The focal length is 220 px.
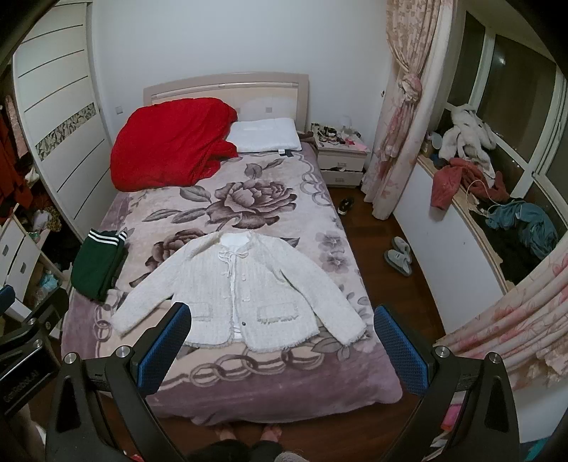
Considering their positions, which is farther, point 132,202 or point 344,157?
point 344,157

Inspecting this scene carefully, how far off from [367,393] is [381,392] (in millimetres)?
52

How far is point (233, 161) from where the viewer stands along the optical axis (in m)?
1.33

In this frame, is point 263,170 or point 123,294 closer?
point 123,294

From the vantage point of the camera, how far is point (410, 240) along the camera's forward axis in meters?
1.43

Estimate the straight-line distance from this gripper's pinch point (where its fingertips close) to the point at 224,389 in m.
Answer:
0.60

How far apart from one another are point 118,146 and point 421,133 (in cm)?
197.3

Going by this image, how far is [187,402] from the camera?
492 millimetres

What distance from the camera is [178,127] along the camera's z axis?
113.2 centimetres

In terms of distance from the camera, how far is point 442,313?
1.06 metres

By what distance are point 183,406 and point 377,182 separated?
1822 mm

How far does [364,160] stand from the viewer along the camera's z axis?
5.412ft

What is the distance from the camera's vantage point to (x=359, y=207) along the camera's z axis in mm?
1741

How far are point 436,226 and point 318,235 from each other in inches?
32.94

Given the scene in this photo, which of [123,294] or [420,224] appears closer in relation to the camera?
[123,294]

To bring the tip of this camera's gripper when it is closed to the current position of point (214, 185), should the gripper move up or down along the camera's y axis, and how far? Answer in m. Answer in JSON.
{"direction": "up", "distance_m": 0.342}

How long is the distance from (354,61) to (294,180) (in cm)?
120.2

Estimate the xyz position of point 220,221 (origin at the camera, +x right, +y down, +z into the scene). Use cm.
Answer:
(-28.8, -8.6, 100.2)

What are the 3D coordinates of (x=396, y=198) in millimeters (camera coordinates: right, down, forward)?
(869, -312, 1483)

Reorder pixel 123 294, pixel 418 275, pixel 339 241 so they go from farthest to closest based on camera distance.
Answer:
pixel 418 275, pixel 339 241, pixel 123 294

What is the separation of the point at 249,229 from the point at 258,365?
58.1 centimetres

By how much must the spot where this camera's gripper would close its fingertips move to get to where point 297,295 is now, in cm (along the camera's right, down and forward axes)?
(5.4, 16.4, 63.0)

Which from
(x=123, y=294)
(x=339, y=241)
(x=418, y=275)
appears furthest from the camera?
(x=418, y=275)

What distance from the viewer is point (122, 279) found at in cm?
74.5

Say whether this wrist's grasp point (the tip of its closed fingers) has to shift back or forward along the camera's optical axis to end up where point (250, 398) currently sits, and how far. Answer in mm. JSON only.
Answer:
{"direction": "forward", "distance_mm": 396}

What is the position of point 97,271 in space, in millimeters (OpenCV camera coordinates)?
(-772, 134, 663)

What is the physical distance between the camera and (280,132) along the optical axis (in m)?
1.47
